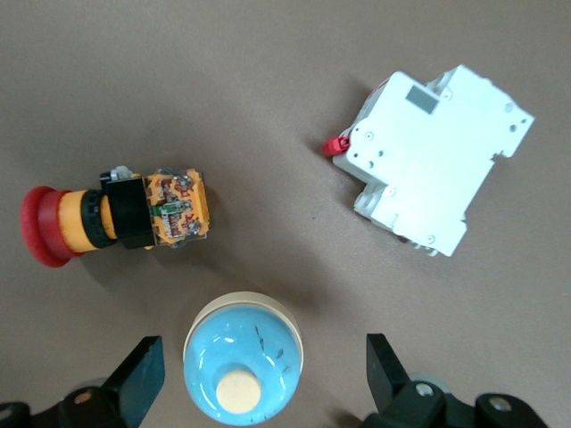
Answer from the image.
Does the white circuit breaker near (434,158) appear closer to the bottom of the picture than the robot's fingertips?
No.
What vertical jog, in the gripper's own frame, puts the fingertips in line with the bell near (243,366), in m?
Down 0.007 metres.
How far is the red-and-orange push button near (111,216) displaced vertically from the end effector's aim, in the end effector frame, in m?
Up 0.060 metres.
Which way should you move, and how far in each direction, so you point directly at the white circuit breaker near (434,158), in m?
Right 0.076 metres, then up 0.086 metres.
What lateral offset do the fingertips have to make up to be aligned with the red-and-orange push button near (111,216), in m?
Left 0.067 metres.
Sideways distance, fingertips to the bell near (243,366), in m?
Left 0.009 metres.
